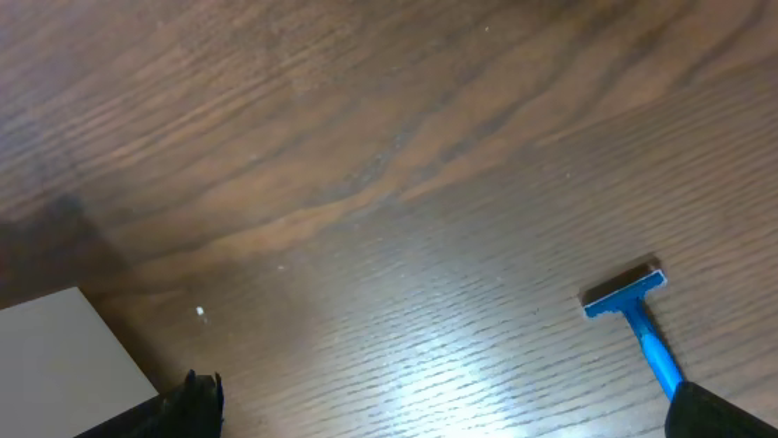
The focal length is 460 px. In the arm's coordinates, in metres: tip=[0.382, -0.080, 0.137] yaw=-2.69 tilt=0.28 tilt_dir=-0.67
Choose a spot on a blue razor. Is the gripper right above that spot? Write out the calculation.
Blue razor: at (635, 325)
Going straight down, the gripper lands at: (477, 266)
Gap right in the image ≈ 0.078 m
Gap up in the image ≈ -0.025 m
Image right, in the arm's axes = (cos(yaw), sin(yaw)) = (cos(-2.69), sin(-2.69)) = (-0.900, -0.436)
Image up, in the arm's axes = (-sin(yaw), cos(yaw)) = (0.436, -0.900)
Move = gap right · image right + gap up · image up = 0.078 · (-0.900, -0.436) + (-0.025) · (0.436, -0.900) = (-0.081, -0.012) m
Goal = tip + move = (0.382, -0.080) + (-0.081, -0.012) = (0.301, -0.092) m
Distance to move = √((-0.081)² + (-0.012)²) = 0.082 m
Lined up (within 0.02 m)? 0.082 ≥ 0.02, so no
